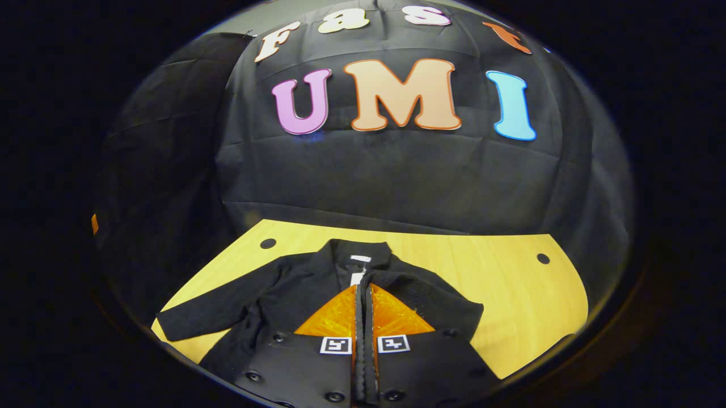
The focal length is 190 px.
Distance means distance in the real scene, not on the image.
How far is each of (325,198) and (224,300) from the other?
57.7cm

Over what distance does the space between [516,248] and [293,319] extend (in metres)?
0.61

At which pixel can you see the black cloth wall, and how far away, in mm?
(397,181), 623 mm

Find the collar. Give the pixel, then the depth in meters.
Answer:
[358, 252], 0.471 meters

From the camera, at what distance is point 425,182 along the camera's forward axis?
1.936 feet

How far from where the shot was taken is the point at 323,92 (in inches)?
20.29

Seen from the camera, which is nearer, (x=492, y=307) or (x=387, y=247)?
(x=492, y=307)

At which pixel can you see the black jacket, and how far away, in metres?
(283, 297), 0.336 metres

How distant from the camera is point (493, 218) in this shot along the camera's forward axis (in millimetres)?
540

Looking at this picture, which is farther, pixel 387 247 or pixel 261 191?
pixel 261 191

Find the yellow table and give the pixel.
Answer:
[510, 301]

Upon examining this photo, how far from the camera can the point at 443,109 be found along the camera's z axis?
439 mm

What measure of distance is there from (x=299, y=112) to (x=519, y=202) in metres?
0.89

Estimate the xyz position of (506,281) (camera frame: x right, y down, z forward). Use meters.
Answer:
(0.338, 0.155, 0.308)

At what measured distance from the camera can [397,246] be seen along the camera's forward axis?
1.636 feet

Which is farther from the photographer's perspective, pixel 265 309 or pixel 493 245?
pixel 493 245

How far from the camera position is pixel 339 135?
0.60 m

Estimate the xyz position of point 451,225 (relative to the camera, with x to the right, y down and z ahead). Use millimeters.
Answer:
(335, 13, 621)

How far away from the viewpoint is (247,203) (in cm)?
89.5

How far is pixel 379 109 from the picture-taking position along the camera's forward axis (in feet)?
1.66

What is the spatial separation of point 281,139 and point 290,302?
69.4 cm
